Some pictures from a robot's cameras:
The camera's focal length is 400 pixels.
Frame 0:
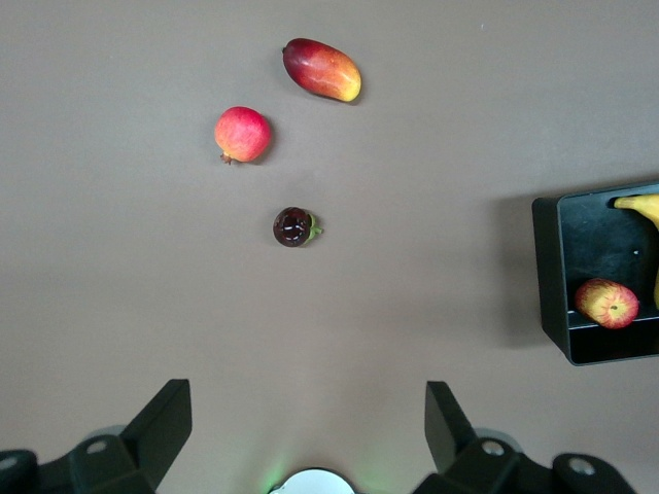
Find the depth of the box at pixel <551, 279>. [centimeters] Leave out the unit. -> 58.2
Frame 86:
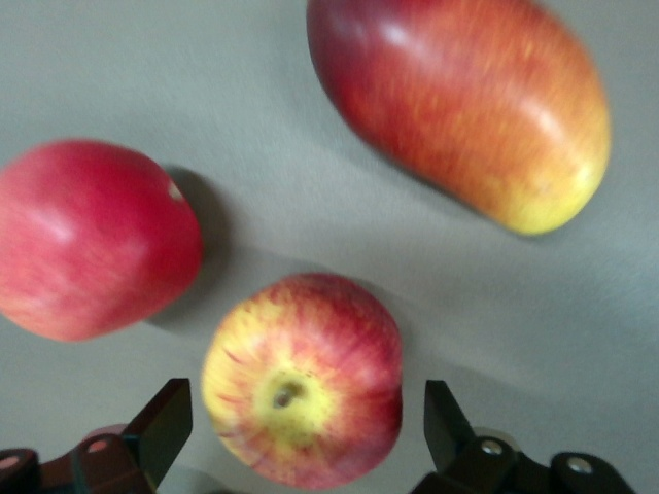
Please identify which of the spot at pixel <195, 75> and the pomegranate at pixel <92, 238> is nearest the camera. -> pomegranate at pixel <92, 238>
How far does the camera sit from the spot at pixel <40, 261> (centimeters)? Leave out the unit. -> 13.0
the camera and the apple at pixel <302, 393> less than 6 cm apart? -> nope
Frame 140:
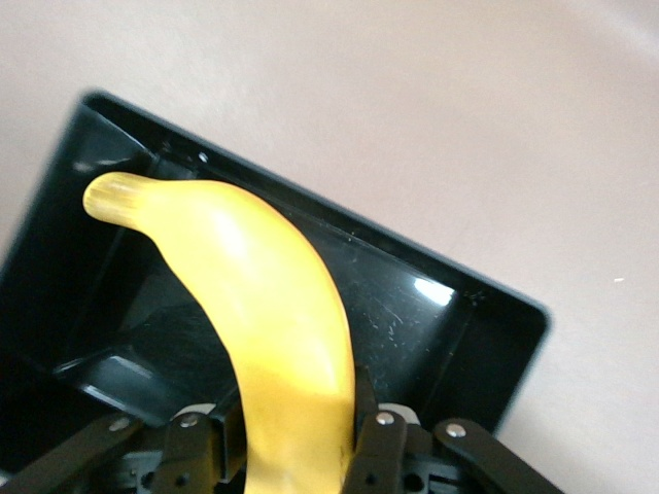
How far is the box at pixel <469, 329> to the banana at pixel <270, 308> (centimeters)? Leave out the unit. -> 25.6
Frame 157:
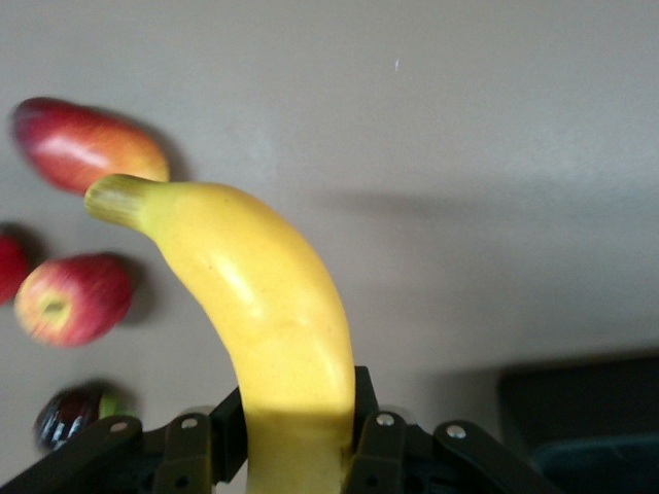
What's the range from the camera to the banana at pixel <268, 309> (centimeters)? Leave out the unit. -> 11.1
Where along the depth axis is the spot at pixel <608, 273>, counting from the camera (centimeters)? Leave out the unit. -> 31.4
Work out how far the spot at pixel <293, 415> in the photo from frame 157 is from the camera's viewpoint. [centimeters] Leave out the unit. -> 11.4
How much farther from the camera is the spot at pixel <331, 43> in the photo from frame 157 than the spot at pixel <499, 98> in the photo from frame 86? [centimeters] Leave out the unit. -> 18.1
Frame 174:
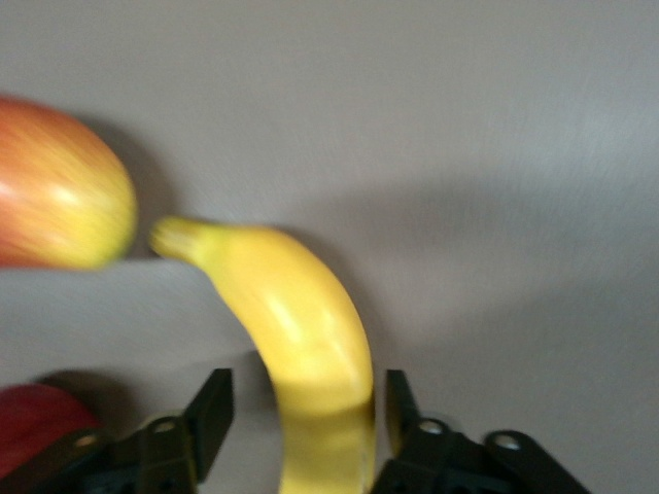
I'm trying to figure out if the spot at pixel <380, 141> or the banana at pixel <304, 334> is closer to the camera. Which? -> banana at pixel <304, 334>
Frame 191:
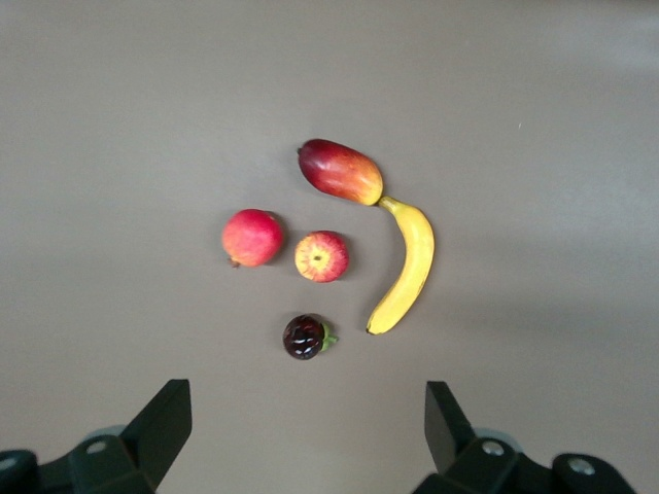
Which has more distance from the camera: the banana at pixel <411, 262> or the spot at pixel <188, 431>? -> banana at pixel <411, 262>
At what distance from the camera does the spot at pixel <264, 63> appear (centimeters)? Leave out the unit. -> 55.7
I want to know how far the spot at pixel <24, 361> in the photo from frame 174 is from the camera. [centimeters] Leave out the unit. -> 18.1
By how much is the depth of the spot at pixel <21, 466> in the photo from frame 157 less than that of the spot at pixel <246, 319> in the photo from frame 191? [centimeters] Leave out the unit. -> 20.5
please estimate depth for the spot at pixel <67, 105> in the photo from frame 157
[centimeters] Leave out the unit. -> 28.7
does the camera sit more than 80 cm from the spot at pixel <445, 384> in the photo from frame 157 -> nope
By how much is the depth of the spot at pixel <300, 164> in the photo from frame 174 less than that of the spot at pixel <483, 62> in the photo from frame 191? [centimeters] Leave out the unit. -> 35.1
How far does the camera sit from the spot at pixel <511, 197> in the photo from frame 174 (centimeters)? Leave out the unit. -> 16.4
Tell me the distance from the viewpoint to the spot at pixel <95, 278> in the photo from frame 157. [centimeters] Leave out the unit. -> 30.4
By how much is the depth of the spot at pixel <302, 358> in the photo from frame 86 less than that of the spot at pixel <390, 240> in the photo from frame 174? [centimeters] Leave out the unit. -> 4.2
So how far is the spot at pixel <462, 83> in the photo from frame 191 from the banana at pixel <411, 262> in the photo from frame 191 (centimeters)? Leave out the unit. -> 24.7
